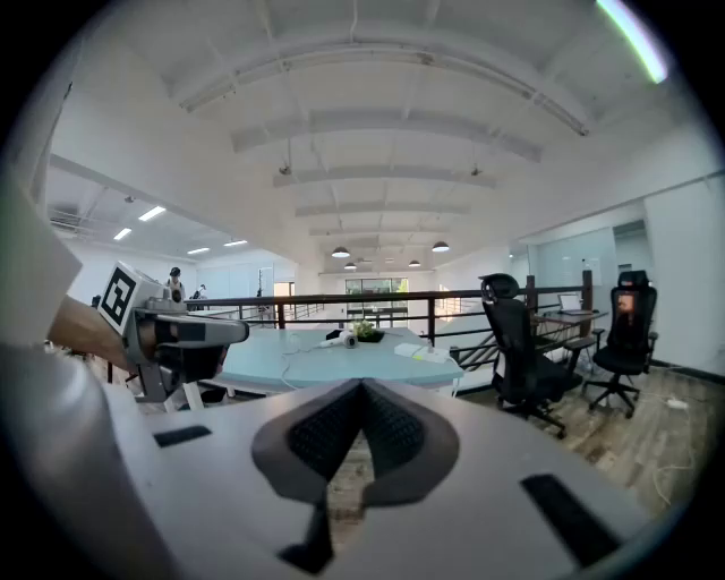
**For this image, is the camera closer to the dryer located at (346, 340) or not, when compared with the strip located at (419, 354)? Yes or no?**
No

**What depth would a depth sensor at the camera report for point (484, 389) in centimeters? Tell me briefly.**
139.7 cm.

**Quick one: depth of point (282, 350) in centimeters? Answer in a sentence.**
The depth is 79.1 cm.

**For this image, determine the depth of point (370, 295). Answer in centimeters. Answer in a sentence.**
Its depth is about 151.0 cm.

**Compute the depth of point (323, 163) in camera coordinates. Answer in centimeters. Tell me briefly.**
Looks like 309.0 cm.

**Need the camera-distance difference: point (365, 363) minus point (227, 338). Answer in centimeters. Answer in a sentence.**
It's 50.5 cm farther away.

